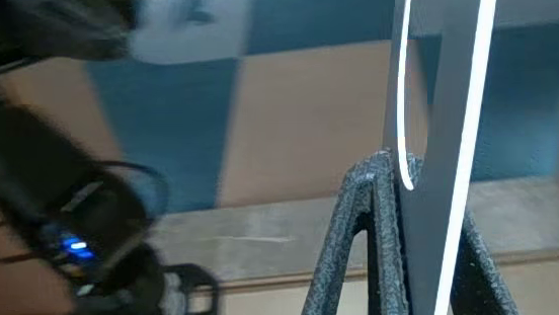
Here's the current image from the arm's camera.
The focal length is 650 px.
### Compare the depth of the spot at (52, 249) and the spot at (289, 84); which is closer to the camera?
the spot at (52, 249)

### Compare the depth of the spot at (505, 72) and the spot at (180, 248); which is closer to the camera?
the spot at (180, 248)

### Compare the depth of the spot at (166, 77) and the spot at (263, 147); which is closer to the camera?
the spot at (263, 147)

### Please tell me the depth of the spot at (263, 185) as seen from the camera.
~5.3 feet

